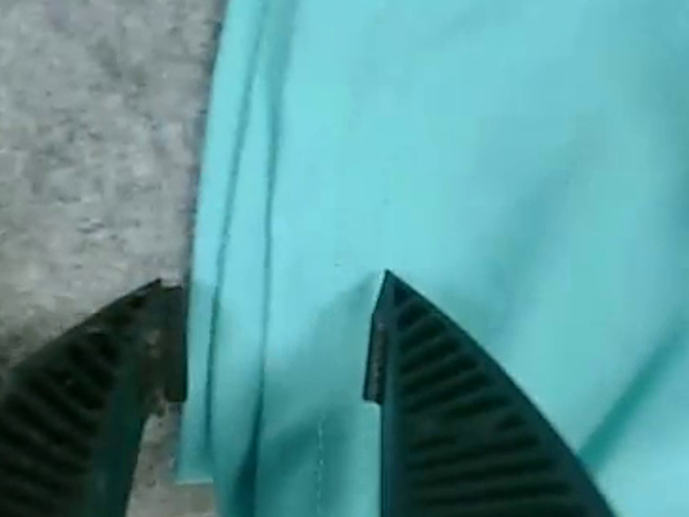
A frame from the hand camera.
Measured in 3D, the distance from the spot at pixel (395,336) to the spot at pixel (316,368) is 0.8 inches.
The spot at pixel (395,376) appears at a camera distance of 4.3 inches.
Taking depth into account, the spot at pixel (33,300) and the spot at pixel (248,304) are 1.2 inches apart.
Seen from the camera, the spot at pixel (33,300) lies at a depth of 4.7 inches.
